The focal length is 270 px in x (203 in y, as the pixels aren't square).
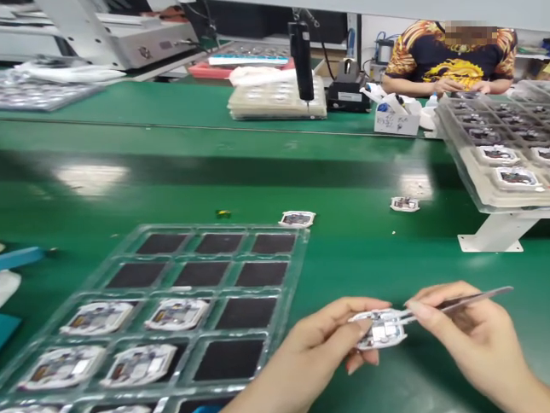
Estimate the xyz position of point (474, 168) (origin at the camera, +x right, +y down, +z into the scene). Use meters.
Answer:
(0.218, -0.055, 0.253)

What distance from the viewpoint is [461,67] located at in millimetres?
795

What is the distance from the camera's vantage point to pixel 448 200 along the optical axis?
0.433 m

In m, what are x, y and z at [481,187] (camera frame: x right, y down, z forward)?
(0.210, -0.023, 0.235)

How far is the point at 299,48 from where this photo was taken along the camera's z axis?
21.61 inches

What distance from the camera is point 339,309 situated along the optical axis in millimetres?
268

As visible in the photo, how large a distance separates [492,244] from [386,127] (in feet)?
1.504

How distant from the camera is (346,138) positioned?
73.2 cm

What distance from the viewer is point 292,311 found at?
361mm

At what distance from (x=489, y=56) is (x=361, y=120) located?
0.711 meters

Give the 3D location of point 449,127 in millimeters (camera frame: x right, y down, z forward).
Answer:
(238, -154, 328)

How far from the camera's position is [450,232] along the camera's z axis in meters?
0.377

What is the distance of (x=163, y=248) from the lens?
586mm

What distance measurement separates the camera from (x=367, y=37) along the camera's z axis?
2.079m
